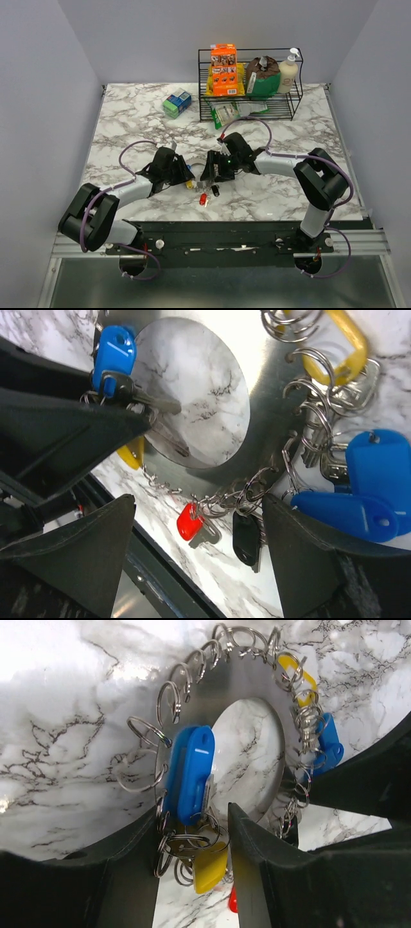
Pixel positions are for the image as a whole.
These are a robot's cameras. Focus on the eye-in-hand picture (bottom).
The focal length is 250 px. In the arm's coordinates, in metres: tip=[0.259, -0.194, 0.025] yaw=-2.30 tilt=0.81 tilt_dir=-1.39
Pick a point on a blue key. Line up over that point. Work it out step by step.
Blue key: pixel (189, 771)
Where the gripper would land: (196, 808)
Offset right in the image ~ -0.011 m
Offset up in the image ~ 0.028 m
Image right, in the arm's axes = (cos(yaw), sin(yaw)) = (cos(-2.30), sin(-2.30)) = (-0.666, -0.746)
Image up, in the arm's axes = (-sin(yaw), cos(yaw)) = (0.746, -0.666)
Move = offset right * image right + offset up * image up = -0.011 * (-0.666, -0.746) + 0.028 * (0.746, -0.666) = (0.028, -0.010) m
Goal = tip + move = (0.259, -0.194) + (0.028, -0.010) = (0.287, -0.204) m
Distance to move = sqrt(0.028**2 + (-0.010)**2) = 0.030 m
Already lined up (within 0.02 m)? 0.030 >= 0.02, so no
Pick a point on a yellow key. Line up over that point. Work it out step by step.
Yellow key: pixel (209, 873)
Where the gripper would land: (196, 808)
Offset right in the image ~ 0.000 m
Offset up in the image ~ -0.036 m
Image right, in the arm's axes = (cos(yaw), sin(yaw)) = (cos(-2.30), sin(-2.30)) = (-0.666, -0.746)
Image up, in the arm's axes = (-sin(yaw), cos(yaw)) = (0.746, -0.666)
Move = offset right * image right + offset up * image up = 0.000 * (-0.666, -0.746) + (-0.036) * (0.746, -0.666) = (-0.027, 0.024) m
Goal = tip + move = (0.259, -0.194) + (-0.027, 0.024) = (0.232, -0.170) m
Distance to move = sqrt((-0.027)**2 + 0.024**2) = 0.036 m
Already lined up (within 0.02 m)? 0.036 >= 0.02, so no
